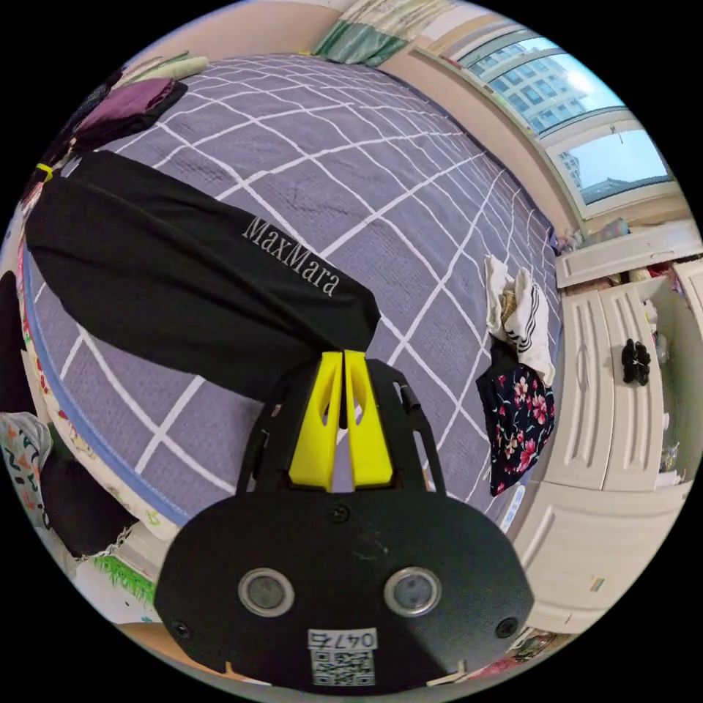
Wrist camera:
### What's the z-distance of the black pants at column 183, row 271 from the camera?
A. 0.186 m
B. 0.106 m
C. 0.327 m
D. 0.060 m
A.

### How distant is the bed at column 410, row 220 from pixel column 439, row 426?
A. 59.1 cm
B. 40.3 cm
B.

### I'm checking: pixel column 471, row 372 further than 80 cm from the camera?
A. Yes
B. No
B.

